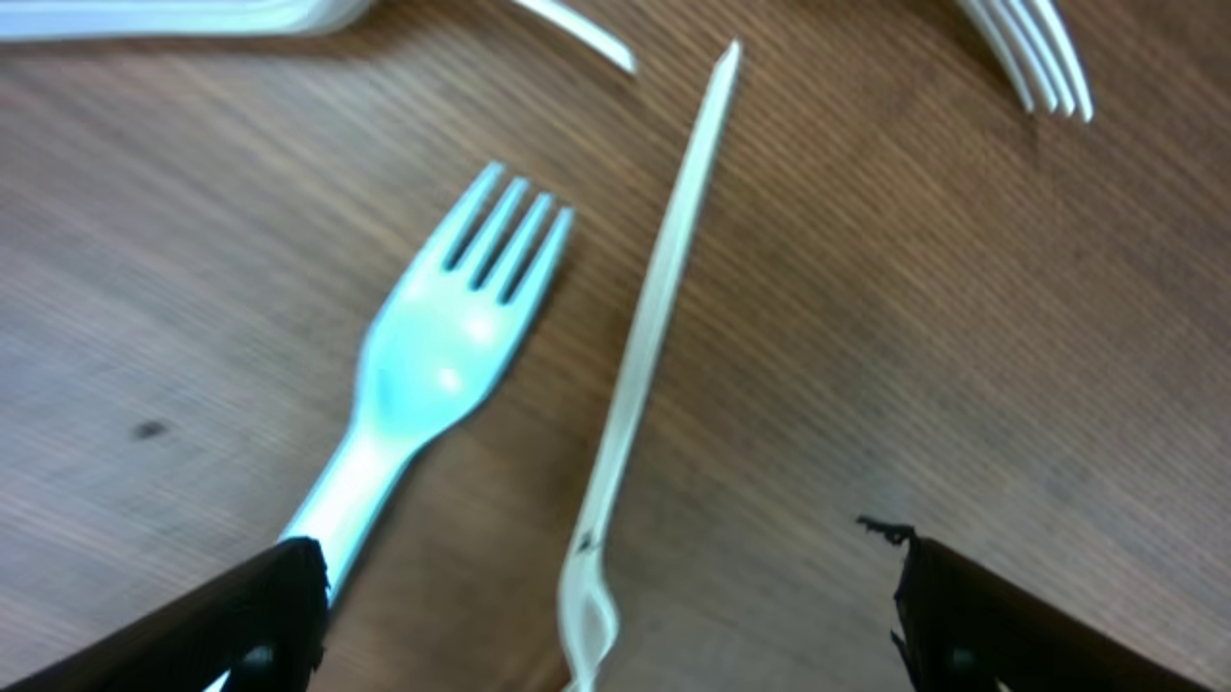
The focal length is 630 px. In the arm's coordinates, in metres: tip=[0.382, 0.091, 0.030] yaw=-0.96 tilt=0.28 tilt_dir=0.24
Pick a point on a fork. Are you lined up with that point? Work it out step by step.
Fork: pixel (1049, 83)
Where the gripper would land: (592, 463)
Gap right in the picture: about 0.095 m
Gap up in the picture: about 0.081 m
Picture right, in the arm's axes = (cos(yaw), sin(yaw)) = (cos(-0.96), sin(-0.96)) = (0.574, -0.819)
Picture up, in the arm's axes = (-sin(yaw), cos(yaw)) = (0.819, 0.574)
Move = gap right * picture right + gap up * picture up = 0.095 * (0.574, -0.819) + 0.081 * (0.819, 0.574) = (0.121, -0.031) m
Goal = tip + move = (0.382, 0.091) + (0.121, -0.031) = (0.503, 0.060) m
Length of the move = sqrt(0.121^2 + (-0.031)^2) = 0.125 m
Lined up (within 0.02 m)? 0.125 >= 0.02, so no
